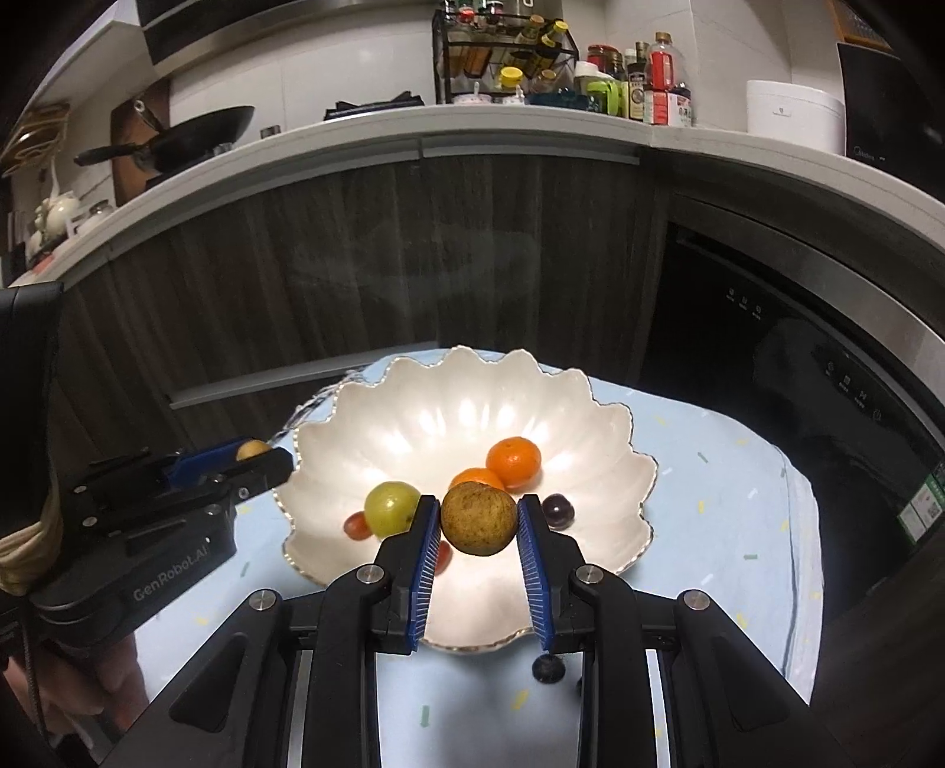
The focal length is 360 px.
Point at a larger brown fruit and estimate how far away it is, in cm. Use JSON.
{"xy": [477, 516], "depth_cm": 10.6}
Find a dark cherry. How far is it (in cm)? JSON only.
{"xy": [559, 510], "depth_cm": 26.5}
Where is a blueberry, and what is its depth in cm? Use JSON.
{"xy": [549, 667], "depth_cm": 18.5}
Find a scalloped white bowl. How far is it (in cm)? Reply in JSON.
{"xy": [421, 425], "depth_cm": 35.8}
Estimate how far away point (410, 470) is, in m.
0.329
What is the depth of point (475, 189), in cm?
46.5
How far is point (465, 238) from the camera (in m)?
0.512
